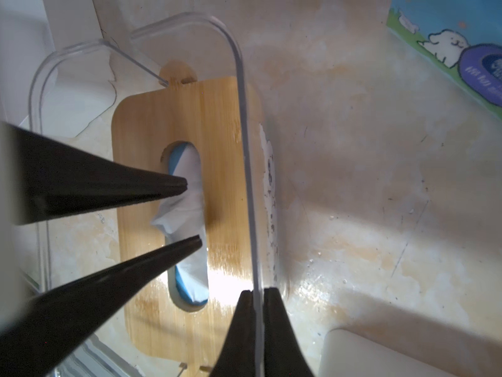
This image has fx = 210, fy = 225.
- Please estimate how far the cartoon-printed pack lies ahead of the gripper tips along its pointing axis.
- 0.06 m
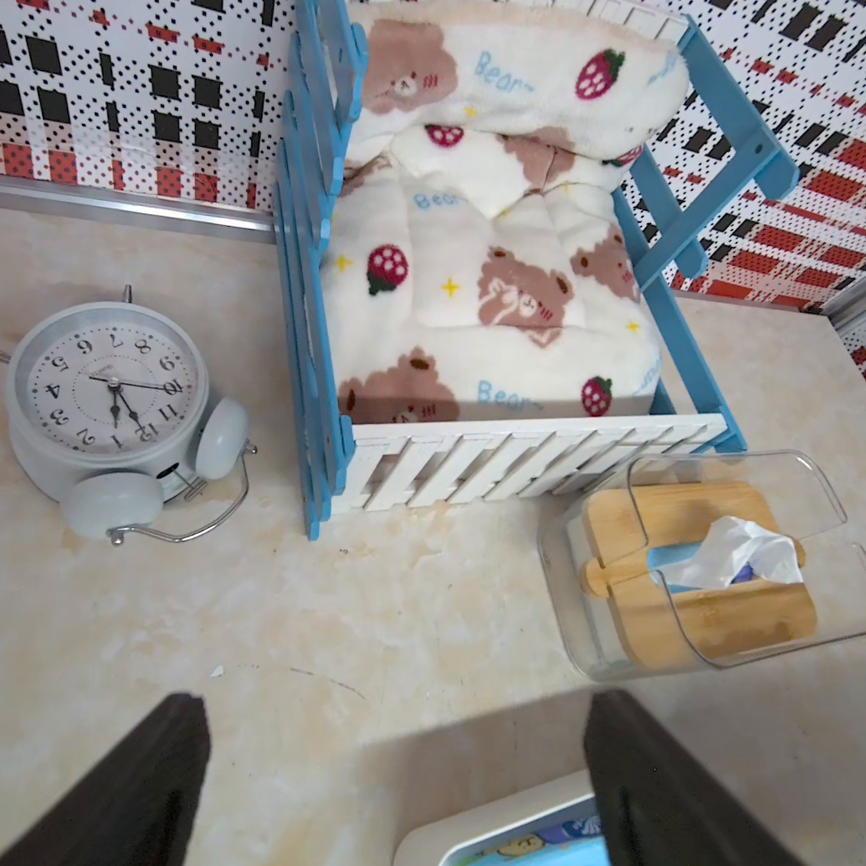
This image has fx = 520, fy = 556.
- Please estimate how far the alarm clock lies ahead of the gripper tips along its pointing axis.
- 0.20 m
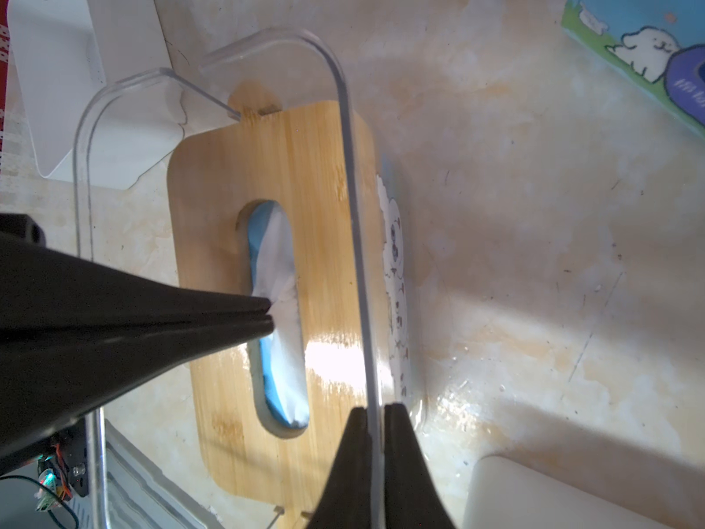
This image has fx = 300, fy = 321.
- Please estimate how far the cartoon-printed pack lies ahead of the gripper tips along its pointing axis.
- 0.06 m
